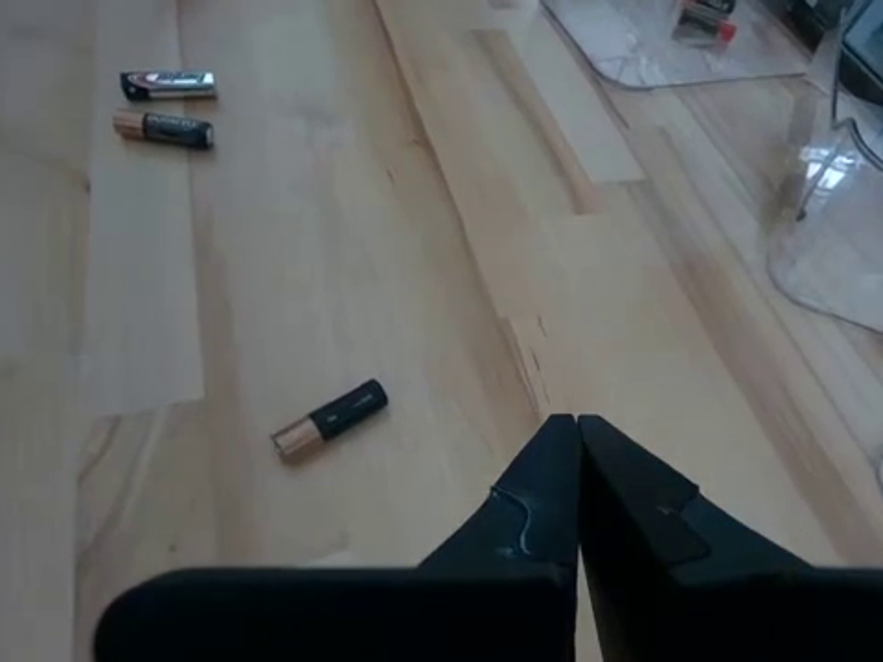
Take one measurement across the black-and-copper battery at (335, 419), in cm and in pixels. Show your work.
Real span ≈ 4.9 cm
Endpoints: (277, 452), (385, 393)
Span in the image = √((385 - 277)² + (452 - 393)²) = 123 px
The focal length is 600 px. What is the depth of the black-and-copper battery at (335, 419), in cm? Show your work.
Distance = focal length · real span / span in the image = 600 · 4.9 / 123 = 23.9 cm
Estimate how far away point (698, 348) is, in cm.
32.2
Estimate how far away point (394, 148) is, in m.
0.365
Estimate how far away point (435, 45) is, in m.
0.437
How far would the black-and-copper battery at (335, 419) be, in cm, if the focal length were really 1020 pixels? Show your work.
Distance = focal length · real span / span in the image = 1020 · 4.9 / 123 = 40.6 cm
